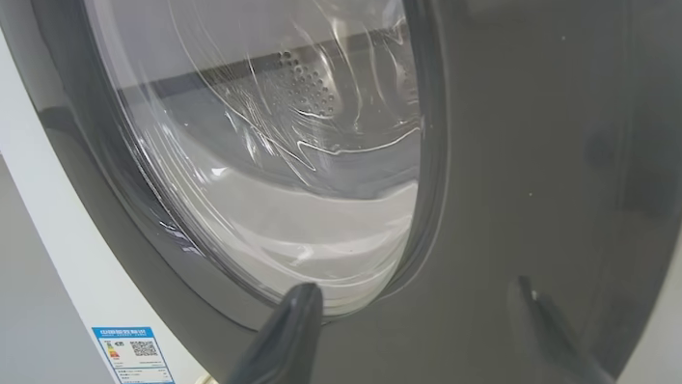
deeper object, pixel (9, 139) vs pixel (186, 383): pixel (186, 383)
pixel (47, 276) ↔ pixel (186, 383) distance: 39.8 centimeters
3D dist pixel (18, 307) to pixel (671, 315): 102.7 centimeters
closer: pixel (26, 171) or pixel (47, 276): pixel (26, 171)
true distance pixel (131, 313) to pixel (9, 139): 21.0 centimeters
